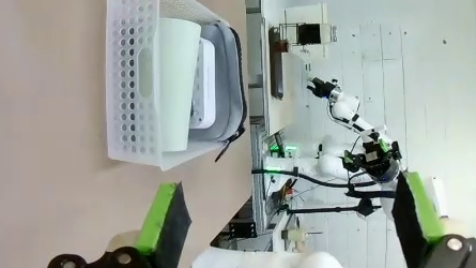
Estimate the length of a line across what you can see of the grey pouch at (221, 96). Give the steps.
Physical span ≈ 18.4 cm
Opposite edges: (216, 141), (229, 27)
Span in pixels = √((229 − 216)² + (141 − 27)²) = 115 px
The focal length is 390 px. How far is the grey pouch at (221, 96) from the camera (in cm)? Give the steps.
Distance = focal length × physical span ÷ span in pixels = 390 × 18.4 ÷ 115 = 62.4 cm
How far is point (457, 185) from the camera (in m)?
3.387
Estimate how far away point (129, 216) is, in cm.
45.0
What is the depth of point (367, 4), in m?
3.624
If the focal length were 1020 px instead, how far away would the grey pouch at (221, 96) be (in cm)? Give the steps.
Distance = focal length × physical span ÷ span in pixels = 1020 × 18.4 ÷ 115 = 163.2 cm
